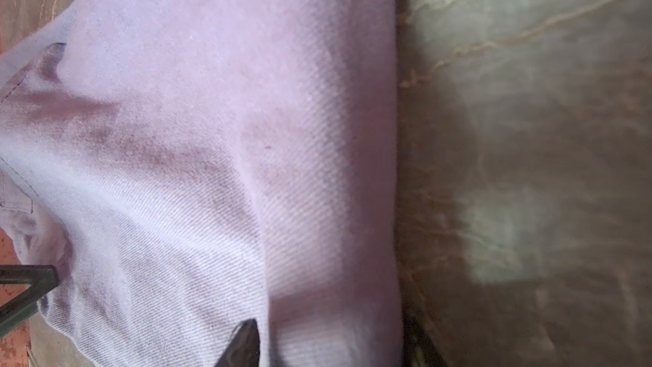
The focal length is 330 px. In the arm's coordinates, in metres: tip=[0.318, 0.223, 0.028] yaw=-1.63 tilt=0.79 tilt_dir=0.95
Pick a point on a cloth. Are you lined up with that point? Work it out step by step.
Cloth: at (186, 121)
Spot straight below the gripper: (326, 342)
Offset right in the picture ≈ -0.055 m
Offset up in the picture ≈ 0.060 m
Picture right, in the arm's axes = (cos(yaw), sin(yaw)) = (cos(-1.63), sin(-1.63)) = (-0.059, -0.998)
Picture up, in the arm's axes = (-sin(yaw), cos(yaw)) = (0.998, -0.059)
Move = offset right * picture right + offset up * picture up = -0.055 * (-0.059, -0.998) + 0.060 * (0.998, -0.059) = (0.063, 0.051) m
New position = tip + move = (0.318, 0.223) + (0.063, 0.051) = (0.381, 0.274) m
Distance to move = sqrt(0.063^2 + 0.051^2) = 0.081 m
Lined up (within 0.02 m)? 0.081 >= 0.02, so no
